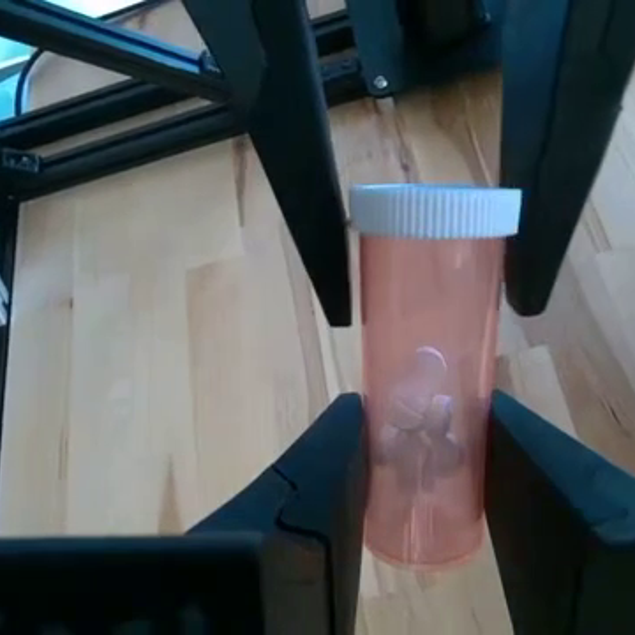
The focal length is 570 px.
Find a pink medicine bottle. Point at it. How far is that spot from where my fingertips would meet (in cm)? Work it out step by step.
Where the fingertips would meet: at (424, 415), depth ≈ 10.9 cm
Pink medicine bottle: at (424, 406), depth ≈ 9.0 cm
Ahead = object depth − fingertip depth = 9.0 − 10.9 = -1.9 cm
Right of the fingertips ≈ -0.2 cm
Down from the fingertips ≈ -0.5 cm
Distance = √(ahead² + right² + down²) = √((-1.9)² + (-0.2)² + (-0.5)²) = 2.0 cm
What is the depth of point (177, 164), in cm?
43.9
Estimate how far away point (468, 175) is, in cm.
38.2
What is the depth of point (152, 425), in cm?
36.0
